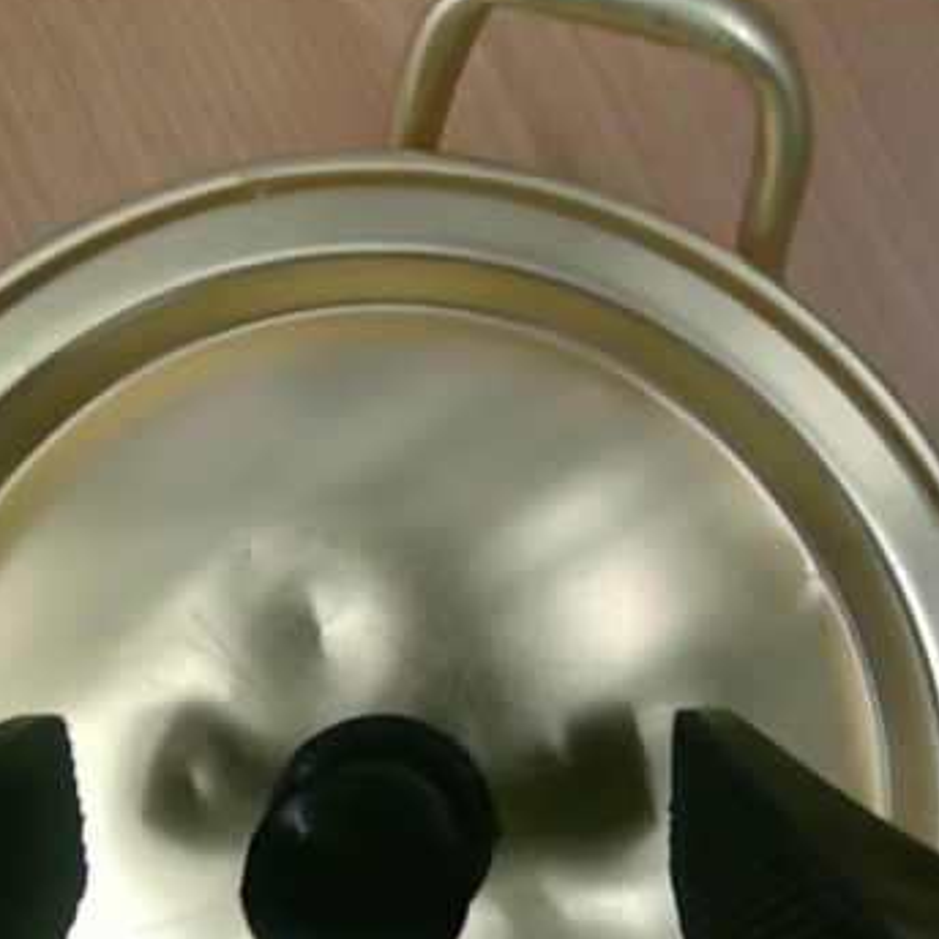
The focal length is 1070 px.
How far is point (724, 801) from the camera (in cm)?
10.1
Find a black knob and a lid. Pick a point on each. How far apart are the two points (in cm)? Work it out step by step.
Black knob: pixel (369, 858), depth ≈ 10.6 cm
Lid: pixel (419, 435), depth ≈ 15.1 cm
Offset across the image ≈ 4.4 cm
Depth offset = 15.1 - 10.6 = 4.5 cm
Total distance = √(offset across the image² + depth offset²) = √(4.4² + 4.5²) = 6.3 cm
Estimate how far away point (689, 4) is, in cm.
12.3
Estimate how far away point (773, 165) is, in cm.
13.6
